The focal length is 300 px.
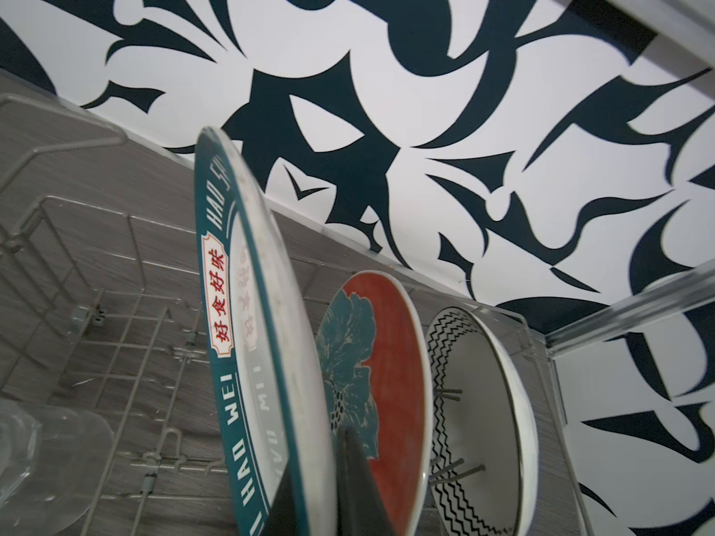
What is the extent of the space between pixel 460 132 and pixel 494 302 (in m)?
0.34

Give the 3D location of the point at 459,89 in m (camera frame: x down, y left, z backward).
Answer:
(-0.205, -0.123, -0.383)

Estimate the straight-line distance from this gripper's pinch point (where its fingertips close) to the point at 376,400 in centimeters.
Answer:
15.3

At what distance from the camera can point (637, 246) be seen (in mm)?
490

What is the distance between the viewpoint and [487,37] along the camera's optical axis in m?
0.34

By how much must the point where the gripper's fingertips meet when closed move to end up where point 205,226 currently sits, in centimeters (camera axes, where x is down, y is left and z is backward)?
(-7.5, 8.4, -7.9)

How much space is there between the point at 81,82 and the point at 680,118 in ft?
2.67

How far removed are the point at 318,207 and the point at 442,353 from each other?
0.31 m

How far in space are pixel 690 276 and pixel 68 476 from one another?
78.0cm

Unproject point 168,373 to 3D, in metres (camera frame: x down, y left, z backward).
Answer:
(0.114, 0.219, -0.329)

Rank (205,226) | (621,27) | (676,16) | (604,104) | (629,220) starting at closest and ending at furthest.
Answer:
(205,226) → (676,16) → (621,27) → (604,104) → (629,220)

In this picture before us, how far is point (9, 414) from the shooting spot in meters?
0.17

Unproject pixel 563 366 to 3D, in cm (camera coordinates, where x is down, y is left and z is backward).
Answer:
(18.6, -41.6, -64.7)

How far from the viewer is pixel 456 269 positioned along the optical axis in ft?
1.91

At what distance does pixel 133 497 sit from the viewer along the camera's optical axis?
0.875 ft

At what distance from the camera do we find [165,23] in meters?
0.38

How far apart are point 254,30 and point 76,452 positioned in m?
0.45

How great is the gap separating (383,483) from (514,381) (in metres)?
0.12

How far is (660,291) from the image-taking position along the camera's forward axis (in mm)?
525

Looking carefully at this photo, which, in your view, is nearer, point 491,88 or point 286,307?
point 286,307

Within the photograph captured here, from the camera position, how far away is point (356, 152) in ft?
1.51

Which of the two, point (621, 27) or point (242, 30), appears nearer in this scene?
point (621, 27)

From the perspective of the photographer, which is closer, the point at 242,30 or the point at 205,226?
the point at 205,226

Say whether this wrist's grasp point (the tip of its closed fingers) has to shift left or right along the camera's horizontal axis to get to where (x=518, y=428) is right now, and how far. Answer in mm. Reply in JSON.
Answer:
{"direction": "right", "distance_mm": 114}

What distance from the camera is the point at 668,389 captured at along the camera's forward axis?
1.607ft

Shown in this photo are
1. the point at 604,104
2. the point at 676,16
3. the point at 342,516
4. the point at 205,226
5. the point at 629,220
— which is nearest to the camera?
the point at 342,516

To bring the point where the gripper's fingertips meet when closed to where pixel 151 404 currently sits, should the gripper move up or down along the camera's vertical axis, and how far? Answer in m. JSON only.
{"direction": "down", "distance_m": 0.087}
